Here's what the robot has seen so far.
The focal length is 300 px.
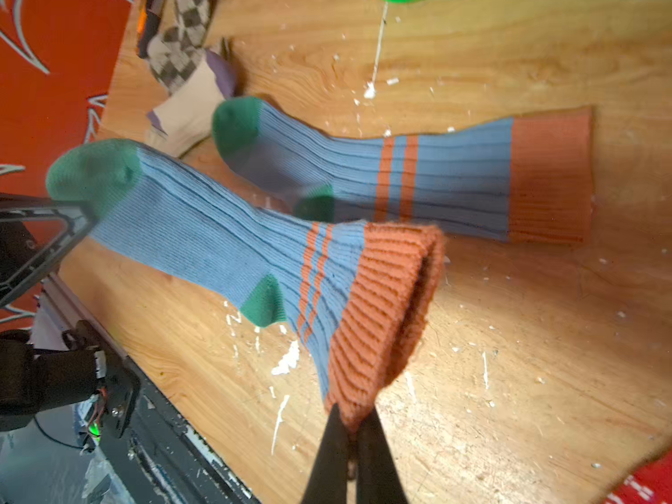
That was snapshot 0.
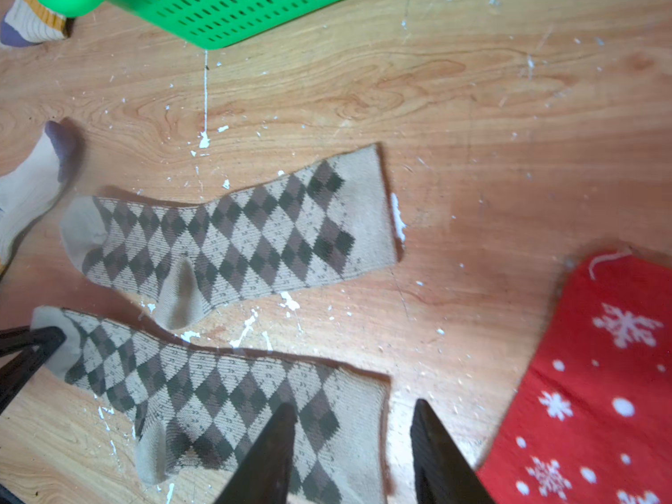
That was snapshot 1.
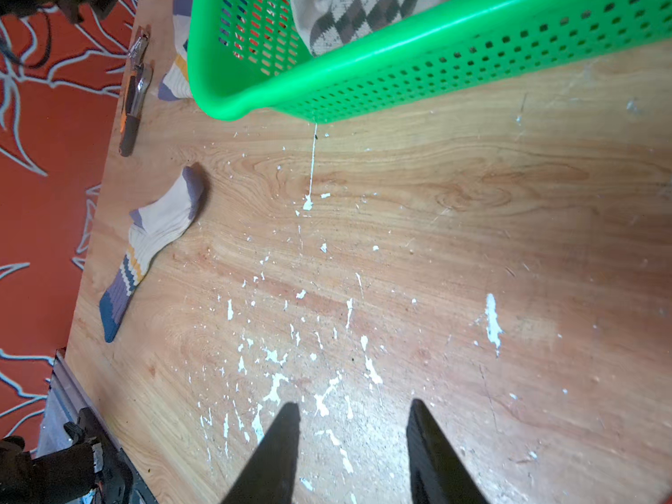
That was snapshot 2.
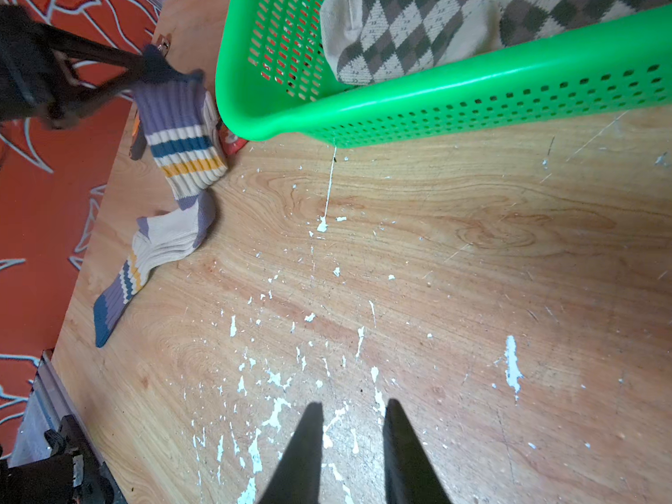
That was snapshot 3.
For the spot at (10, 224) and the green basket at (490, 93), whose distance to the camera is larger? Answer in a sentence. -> Of the spot at (10, 224) and the green basket at (490, 93), the more distant from the viewpoint is the spot at (10, 224).
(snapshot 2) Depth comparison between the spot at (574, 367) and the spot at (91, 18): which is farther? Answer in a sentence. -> Of the spot at (574, 367) and the spot at (91, 18), the one farther from the camera is the spot at (91, 18).
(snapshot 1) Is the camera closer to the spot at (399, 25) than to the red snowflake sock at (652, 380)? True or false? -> False.
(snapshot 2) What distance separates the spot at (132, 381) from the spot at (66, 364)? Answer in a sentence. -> Between the spot at (132, 381) and the spot at (66, 364), the distance is 29.5 cm.
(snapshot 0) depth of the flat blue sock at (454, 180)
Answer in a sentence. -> From the lens, the flat blue sock at (454, 180) is about 20.4 cm away.
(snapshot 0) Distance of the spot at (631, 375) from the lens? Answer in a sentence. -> The spot at (631, 375) sits 14.5 cm from the camera.
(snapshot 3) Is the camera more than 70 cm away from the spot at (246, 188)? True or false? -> False.
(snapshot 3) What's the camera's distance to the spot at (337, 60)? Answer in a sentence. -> The depth of the spot at (337, 60) is 24.5 cm.
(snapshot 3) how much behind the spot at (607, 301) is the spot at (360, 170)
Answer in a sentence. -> Behind the spot at (607, 301), at a greater camera distance, sits the spot at (360, 170), by 11.1 cm.
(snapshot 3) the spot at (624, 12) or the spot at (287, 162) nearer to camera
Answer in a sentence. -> Comparing how far the spot at (624, 12) and the spot at (287, 162) are from the camera, the nearer is the spot at (624, 12).
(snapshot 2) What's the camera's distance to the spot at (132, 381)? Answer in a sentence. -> Relative to the camera, the spot at (132, 381) sits at a depth of 43.8 cm.
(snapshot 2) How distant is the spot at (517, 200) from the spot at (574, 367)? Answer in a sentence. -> Between the spot at (574, 367) and the spot at (517, 200), the distance is 8.8 cm.
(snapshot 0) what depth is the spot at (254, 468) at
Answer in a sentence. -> The spot at (254, 468) lies at roughly 27.4 cm from the camera.
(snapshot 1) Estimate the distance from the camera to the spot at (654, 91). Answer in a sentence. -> From where the picture was taken, the spot at (654, 91) is about 12.9 cm away.
